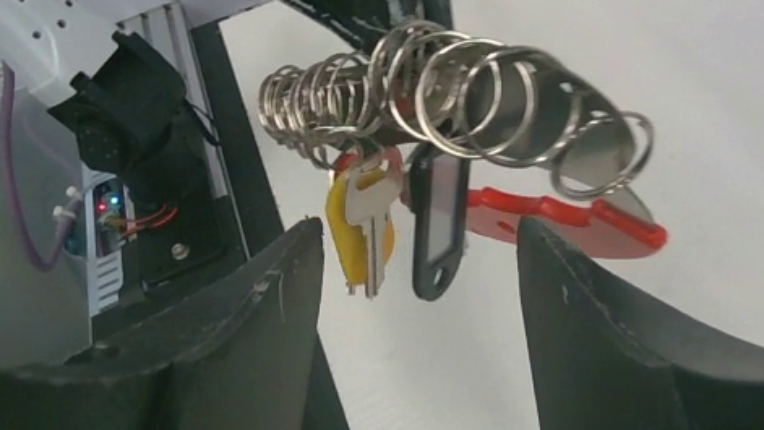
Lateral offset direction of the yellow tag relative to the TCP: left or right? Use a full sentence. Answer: To reach the yellow tag, the hand has to go left.
